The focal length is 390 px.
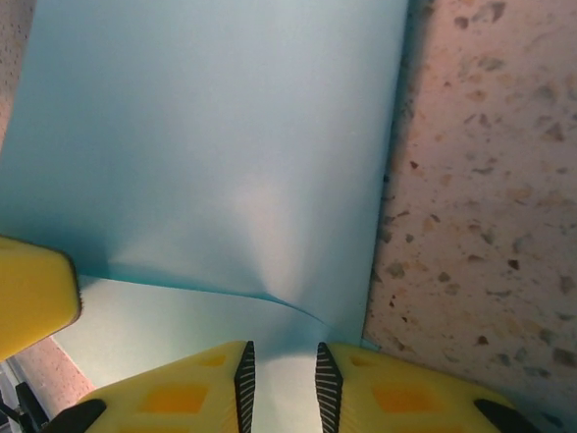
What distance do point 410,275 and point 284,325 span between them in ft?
0.128

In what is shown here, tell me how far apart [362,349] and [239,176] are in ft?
0.161

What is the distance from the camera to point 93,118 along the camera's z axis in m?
0.135

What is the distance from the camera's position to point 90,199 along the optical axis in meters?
0.144

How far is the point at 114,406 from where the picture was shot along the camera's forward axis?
6.0 centimetres

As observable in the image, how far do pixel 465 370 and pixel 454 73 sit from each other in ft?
0.171

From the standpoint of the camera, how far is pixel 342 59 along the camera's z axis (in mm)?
70

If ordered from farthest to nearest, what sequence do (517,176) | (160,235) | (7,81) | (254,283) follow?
(7,81) → (160,235) → (254,283) → (517,176)

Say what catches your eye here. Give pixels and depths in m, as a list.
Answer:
- paper (213, 125): 0.097 m

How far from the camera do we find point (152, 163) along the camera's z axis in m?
0.120

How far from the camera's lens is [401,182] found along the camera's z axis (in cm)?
7.0

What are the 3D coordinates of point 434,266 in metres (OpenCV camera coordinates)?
(0.026, 0.009, 0.070)

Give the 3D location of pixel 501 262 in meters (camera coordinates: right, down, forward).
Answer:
(0.034, 0.007, 0.062)

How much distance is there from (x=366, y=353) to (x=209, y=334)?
2.31 inches

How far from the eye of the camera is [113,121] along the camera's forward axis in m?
0.130

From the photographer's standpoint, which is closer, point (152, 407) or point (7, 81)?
point (152, 407)

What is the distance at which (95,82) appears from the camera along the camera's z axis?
0.427 feet

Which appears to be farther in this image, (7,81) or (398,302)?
(7,81)
